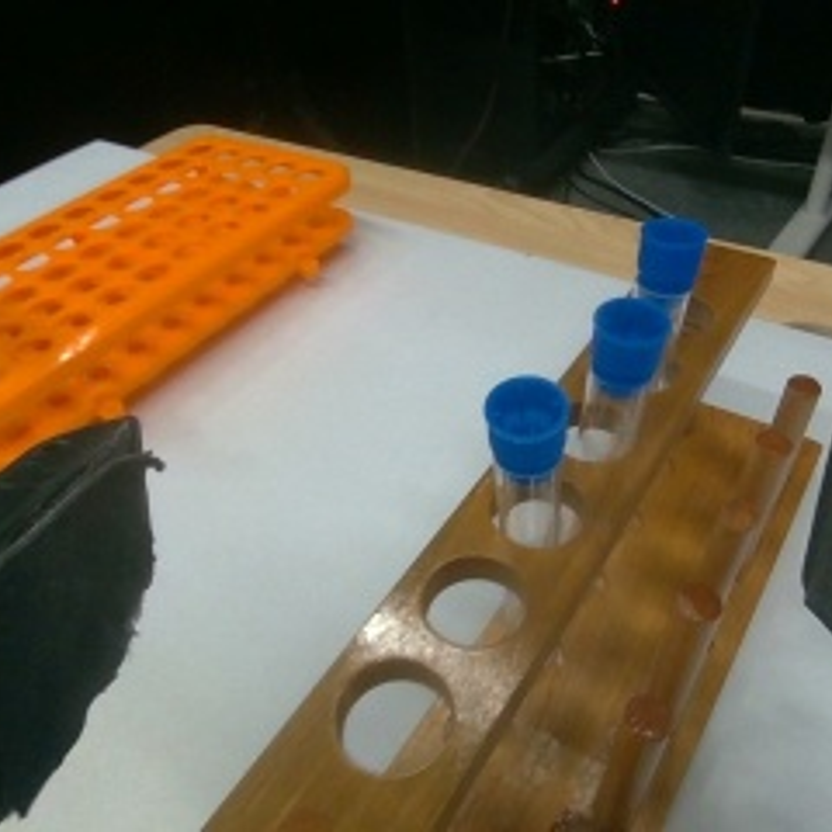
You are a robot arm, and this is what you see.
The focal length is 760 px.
- Which horizontal direction does the blue cap at x=528, y=407 take toward the orange rack at x=102, y=289 in this image, right or left?
A) right
B) left
- B
- compared to the orange rack at x=102, y=289, is the blue cap at x=528, y=407 closer to or farther from the camera?
A) farther
B) closer
- B
